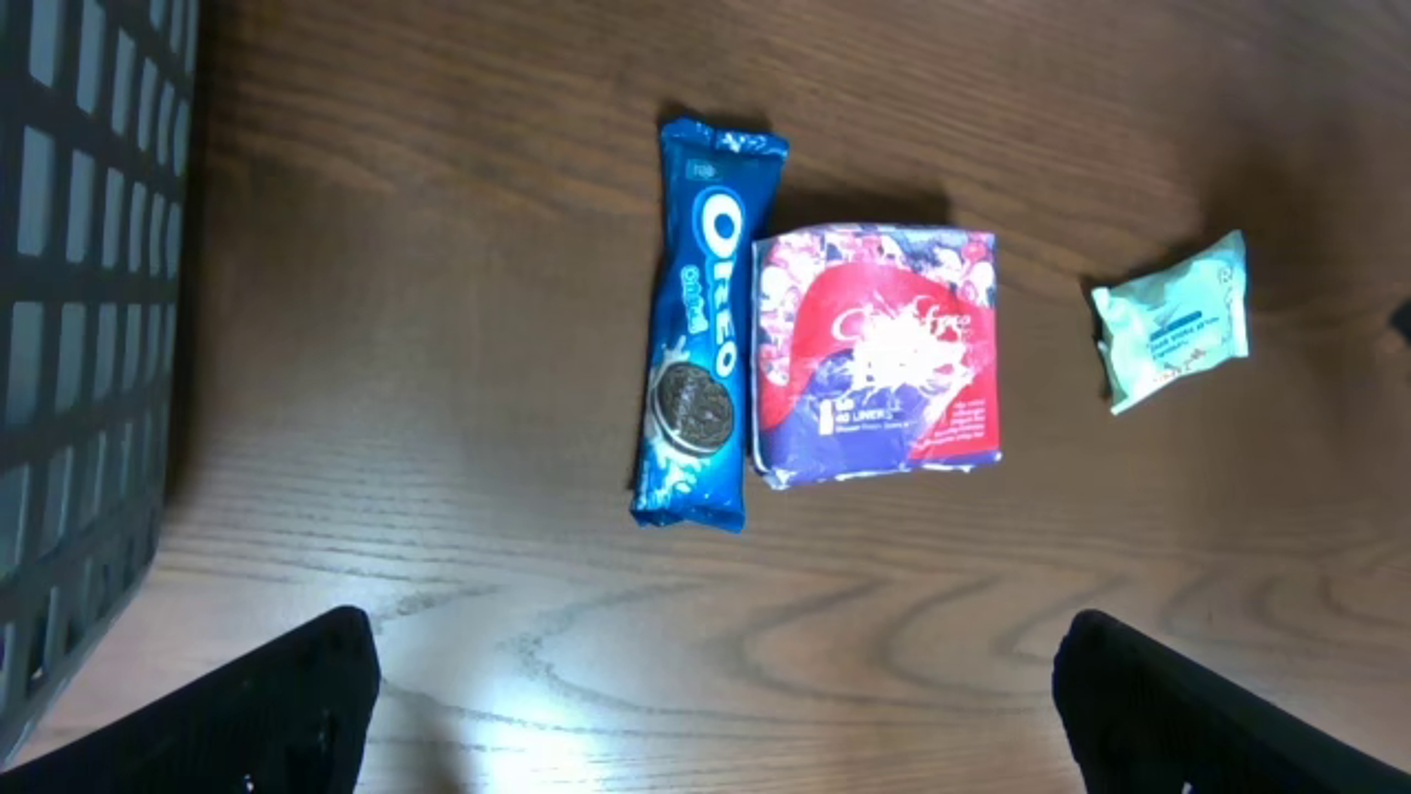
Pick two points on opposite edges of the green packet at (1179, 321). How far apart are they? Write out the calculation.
Physical size ≈ 10.0 cm
Edges: (1102, 353), (1245, 294)
Size in the image = √((1245 - 1102)² + (353 - 294)²) = 155 px
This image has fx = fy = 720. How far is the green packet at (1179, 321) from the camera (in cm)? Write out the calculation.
Depth = focal length × physical size / size in the image = 720 × 10.0 / 155 = 46.5 cm
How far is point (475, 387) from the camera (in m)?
0.337
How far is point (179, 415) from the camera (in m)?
0.298
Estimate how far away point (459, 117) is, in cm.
32.3
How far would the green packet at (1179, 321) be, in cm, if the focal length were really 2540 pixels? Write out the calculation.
Depth = focal length × physical size / size in the image = 2540 × 10.0 / 155 = 163.9 cm
